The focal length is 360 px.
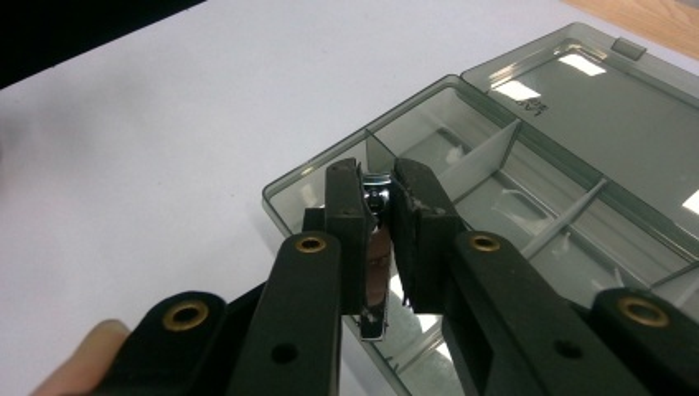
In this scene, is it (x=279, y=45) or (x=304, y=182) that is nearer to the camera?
(x=304, y=182)

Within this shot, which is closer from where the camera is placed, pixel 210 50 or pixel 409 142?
pixel 409 142

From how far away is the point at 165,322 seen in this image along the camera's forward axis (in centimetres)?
5.7

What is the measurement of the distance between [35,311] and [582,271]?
29.2 cm

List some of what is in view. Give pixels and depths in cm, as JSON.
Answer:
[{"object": "box", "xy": [497, 188], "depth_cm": 20.9}]

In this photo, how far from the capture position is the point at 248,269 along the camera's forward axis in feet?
0.645

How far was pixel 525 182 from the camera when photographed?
0.209m

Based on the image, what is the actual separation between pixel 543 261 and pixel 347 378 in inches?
4.54

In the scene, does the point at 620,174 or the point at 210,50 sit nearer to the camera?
the point at 620,174

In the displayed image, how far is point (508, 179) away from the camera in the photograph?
0.212m

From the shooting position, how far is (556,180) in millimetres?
206

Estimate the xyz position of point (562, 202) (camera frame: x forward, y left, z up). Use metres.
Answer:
(0.201, -0.120, -0.003)

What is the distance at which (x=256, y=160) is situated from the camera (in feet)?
0.781

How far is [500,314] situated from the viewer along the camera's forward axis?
5.4 centimetres

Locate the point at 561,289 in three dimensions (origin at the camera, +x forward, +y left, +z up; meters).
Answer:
(0.177, -0.106, -0.046)

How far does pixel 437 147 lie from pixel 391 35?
0.125 metres

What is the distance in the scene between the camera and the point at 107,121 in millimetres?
270

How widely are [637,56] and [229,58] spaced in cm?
30.6
